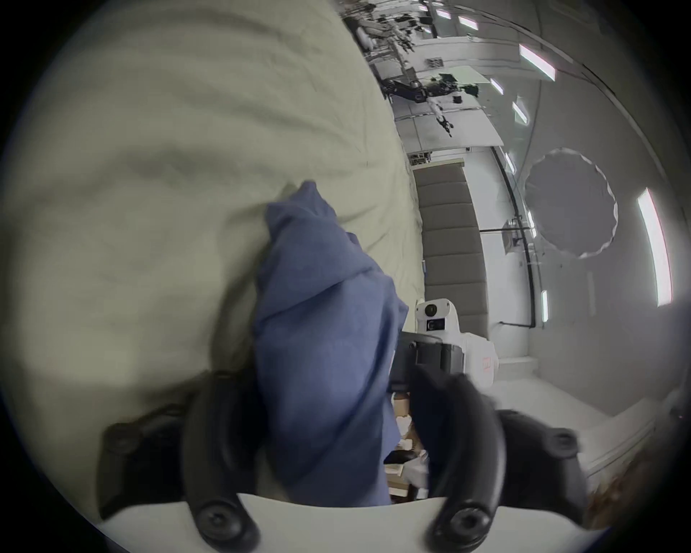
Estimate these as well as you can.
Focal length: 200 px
Say the depth of the point at (305, 108). Use a full sentence.
The distance between the lens and the point at (305, 108) is 5.2 in.
What depth does the camera see the point at (272, 242) at? Use a full sentence.
Measured from the camera, the point at (272, 242) is 3.9 in away.
Next: the point at (194, 345) or the point at (308, 193), which is closer to the camera? Use a full sentence.
Comparing how far the point at (194, 345) and the point at (308, 193) are from the camera, the nearer is the point at (194, 345).
how far past the point at (224, 185) is the point at (375, 179), depth-wise
Use a full sentence.
With the point at (224, 185) set to zero depth, the point at (375, 179) sits at 9.1 in.
